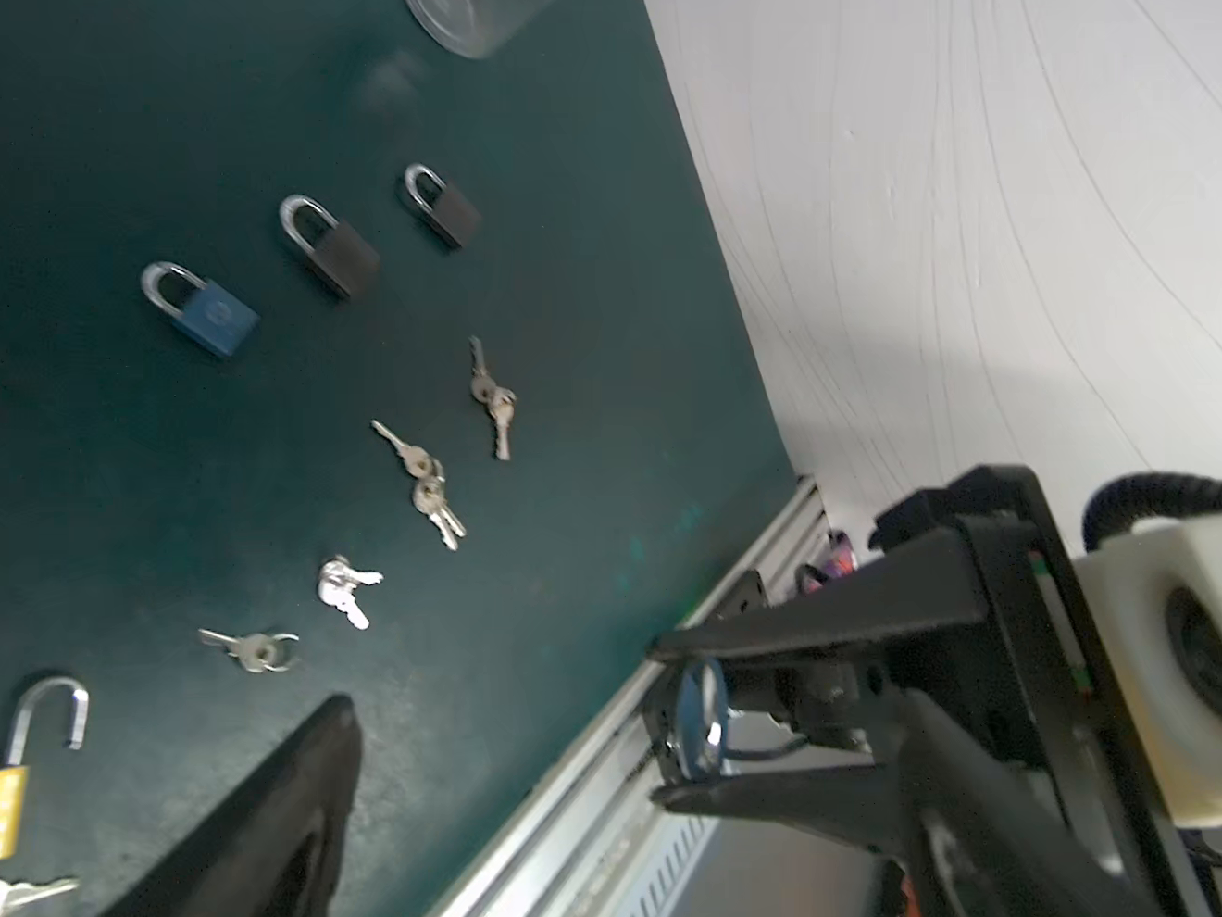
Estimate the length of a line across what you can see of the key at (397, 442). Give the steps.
Physical span ≈ 4.2 cm
Edges: (374, 419), (431, 475)
Apparent span = √((431 − 374)² + (475 − 419)²) = 80 px
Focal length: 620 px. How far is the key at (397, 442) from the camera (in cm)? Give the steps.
Depth = focal length × physical span / apparent span = 620 × 4.2 / 80 = 32.5 cm
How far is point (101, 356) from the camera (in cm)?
24.7
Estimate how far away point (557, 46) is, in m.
0.544
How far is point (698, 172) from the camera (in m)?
0.767
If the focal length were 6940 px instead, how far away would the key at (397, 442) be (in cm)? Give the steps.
Depth = focal length × physical span / apparent span = 6940 × 4.2 / 80 = 364.4 cm
